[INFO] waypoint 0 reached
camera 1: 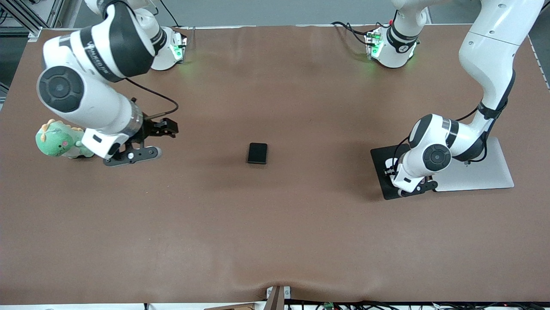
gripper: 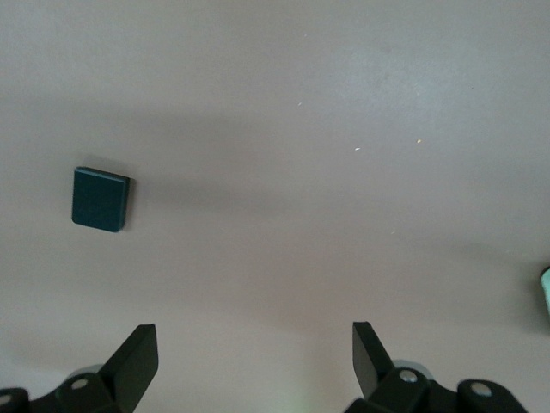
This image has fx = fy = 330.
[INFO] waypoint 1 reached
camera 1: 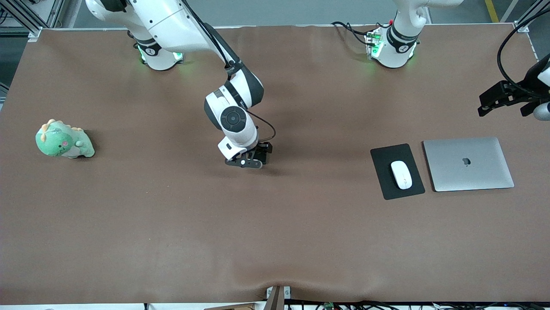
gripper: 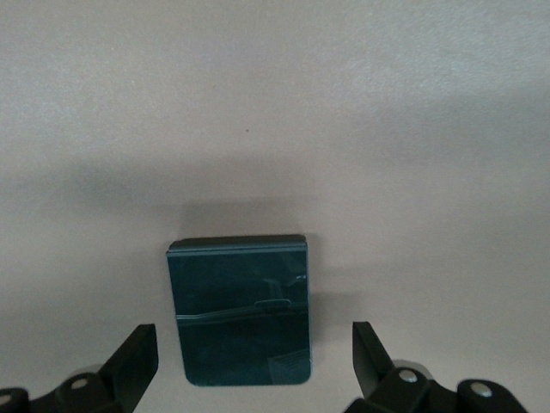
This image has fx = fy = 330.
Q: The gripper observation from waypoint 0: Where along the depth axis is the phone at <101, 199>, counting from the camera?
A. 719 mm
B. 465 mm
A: B
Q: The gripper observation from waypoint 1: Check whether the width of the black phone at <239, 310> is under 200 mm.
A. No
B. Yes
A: B
